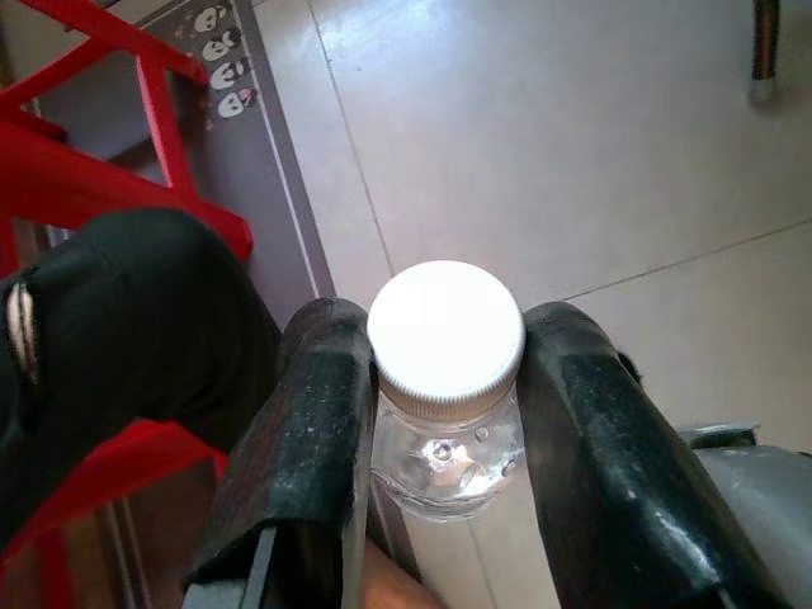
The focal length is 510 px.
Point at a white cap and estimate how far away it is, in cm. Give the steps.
Position in the image: (444, 324)
Endpoints: (430, 263), (467, 417)
Apparent span = sqrt((467 - 430)**2 + (417 - 263)**2) = 158 px
Actual span ~ 3.0 cm
Distance from the camera = focal length * actual span / apparent span = 510 * 3.0 / 158 = 9.7 cm
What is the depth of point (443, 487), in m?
0.117
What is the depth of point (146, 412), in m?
0.344
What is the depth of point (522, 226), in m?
0.660
